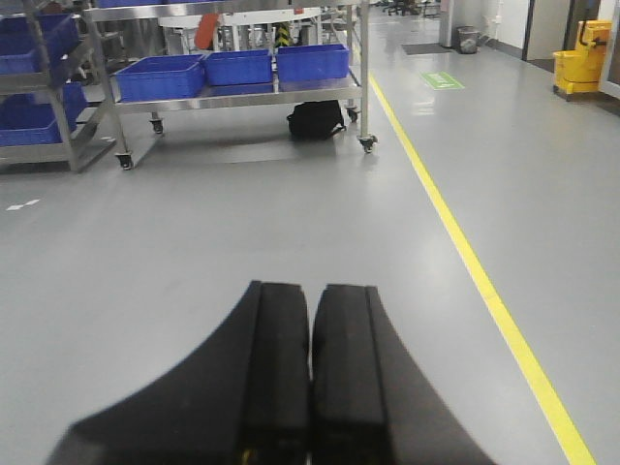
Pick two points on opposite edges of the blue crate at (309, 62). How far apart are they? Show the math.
Actual size: about 42.8 cm
Opposite edges: (277, 64), (348, 60)
Apparent size = sqrt((348 - 277)^2 + (64 - 60)^2) = 71 px
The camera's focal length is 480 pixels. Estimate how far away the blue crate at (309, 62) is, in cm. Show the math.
Depth = focal length * actual size / apparent size = 480 * 42.8 / 71 = 289.4 cm
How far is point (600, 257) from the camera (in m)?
1.741
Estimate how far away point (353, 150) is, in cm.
283.2
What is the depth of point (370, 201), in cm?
220.9
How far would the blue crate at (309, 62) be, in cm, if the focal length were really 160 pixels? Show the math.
Depth = focal length * actual size / apparent size = 160 * 42.8 / 71 = 96.5 cm
